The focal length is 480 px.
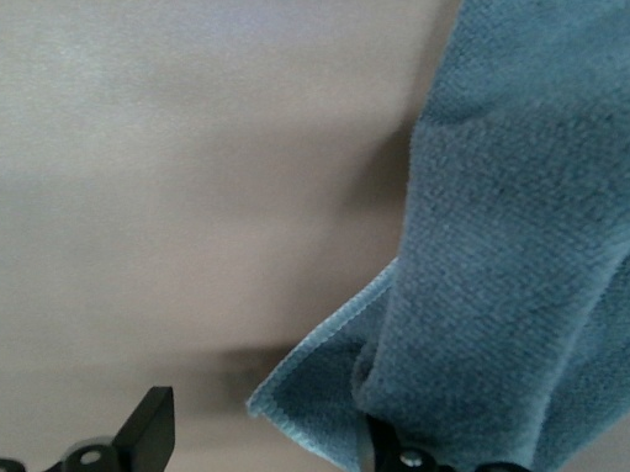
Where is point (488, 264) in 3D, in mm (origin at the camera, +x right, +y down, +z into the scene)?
(44, 7, 123)

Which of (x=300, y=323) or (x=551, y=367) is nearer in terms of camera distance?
(x=551, y=367)

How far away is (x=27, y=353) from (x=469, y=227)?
0.161 m

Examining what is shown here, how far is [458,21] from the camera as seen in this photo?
146 mm

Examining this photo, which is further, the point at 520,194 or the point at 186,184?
the point at 186,184

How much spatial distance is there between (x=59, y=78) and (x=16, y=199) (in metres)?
0.044

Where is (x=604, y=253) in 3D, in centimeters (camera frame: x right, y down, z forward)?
(7.0, 0.4, 11.7)

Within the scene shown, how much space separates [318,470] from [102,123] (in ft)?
0.495

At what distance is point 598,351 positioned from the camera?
0.165 metres

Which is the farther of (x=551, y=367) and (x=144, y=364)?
(x=144, y=364)

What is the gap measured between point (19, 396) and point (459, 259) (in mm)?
169

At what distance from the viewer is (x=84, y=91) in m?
0.152

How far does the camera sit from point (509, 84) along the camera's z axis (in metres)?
0.137

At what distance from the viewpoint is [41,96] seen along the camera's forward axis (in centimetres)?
15.2

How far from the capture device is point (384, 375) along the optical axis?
0.133 m

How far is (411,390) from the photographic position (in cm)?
13.0

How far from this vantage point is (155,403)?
14.1 cm

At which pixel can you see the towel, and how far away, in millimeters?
(519,249), 121 millimeters
